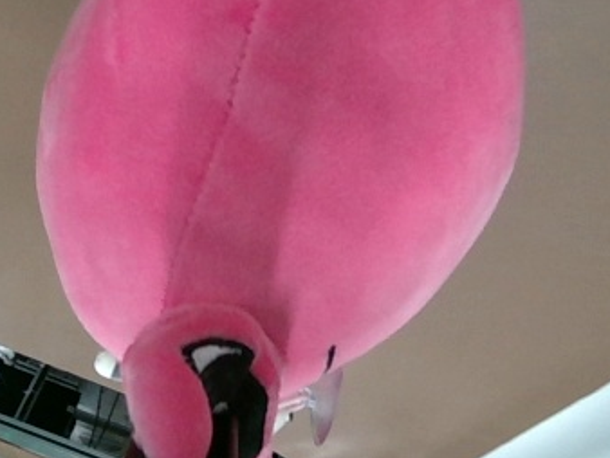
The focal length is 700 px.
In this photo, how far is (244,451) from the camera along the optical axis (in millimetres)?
142

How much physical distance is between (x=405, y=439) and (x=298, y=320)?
106.8cm

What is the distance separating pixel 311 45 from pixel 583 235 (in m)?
0.594

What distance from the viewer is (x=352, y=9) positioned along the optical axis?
0.550 feet

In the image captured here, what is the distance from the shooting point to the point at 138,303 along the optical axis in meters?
0.152

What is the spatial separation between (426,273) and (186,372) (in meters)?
0.072

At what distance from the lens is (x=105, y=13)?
0.547 ft

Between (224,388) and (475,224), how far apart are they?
8.3 centimetres

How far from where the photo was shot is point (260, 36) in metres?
0.160

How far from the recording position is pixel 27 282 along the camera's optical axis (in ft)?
3.483

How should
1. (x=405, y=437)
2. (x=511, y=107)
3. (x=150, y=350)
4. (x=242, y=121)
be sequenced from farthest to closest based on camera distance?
(x=405, y=437), (x=511, y=107), (x=242, y=121), (x=150, y=350)

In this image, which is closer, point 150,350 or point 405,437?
point 150,350

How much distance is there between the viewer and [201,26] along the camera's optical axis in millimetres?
160

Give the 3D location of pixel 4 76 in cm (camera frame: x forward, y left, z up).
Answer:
(69.9, 31.4, 16.0)

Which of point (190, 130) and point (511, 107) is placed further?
point (511, 107)

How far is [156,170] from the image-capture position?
155 mm

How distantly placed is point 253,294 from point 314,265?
1.7 cm

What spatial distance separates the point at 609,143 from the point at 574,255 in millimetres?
153

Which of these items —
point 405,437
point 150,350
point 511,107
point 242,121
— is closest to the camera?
point 150,350

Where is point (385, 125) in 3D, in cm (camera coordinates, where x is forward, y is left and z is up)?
(16.8, -1.8, 2.4)

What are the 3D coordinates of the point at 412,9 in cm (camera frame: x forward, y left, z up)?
(17.3, -2.6, 5.4)

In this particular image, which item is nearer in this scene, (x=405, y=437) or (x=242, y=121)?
(x=242, y=121)

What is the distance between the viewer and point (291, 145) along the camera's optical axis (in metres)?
0.158
